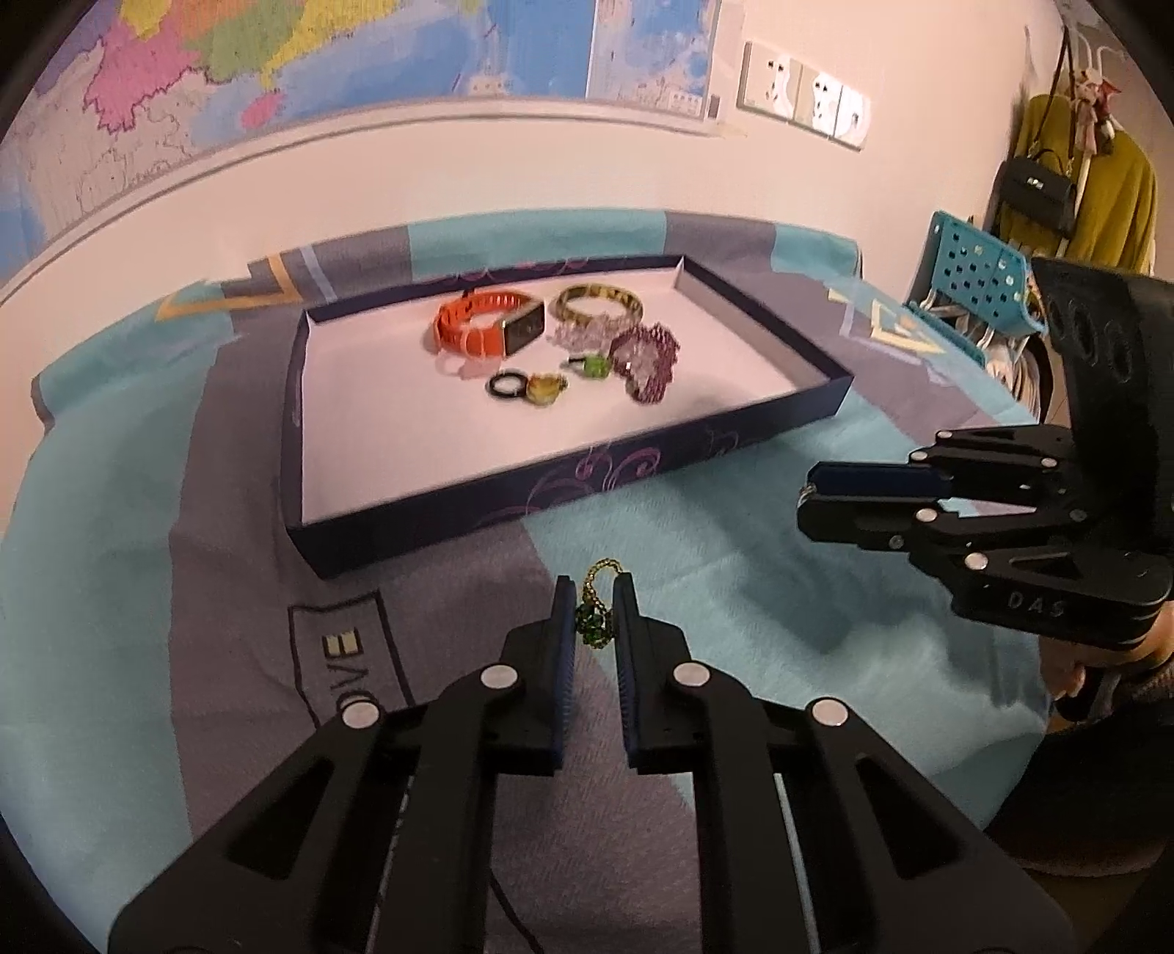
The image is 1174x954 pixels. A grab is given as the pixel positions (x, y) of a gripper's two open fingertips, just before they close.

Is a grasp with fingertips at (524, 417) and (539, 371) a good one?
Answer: Yes

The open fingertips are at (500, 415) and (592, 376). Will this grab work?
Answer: No

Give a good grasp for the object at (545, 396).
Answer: [[508, 389], [586, 397]]

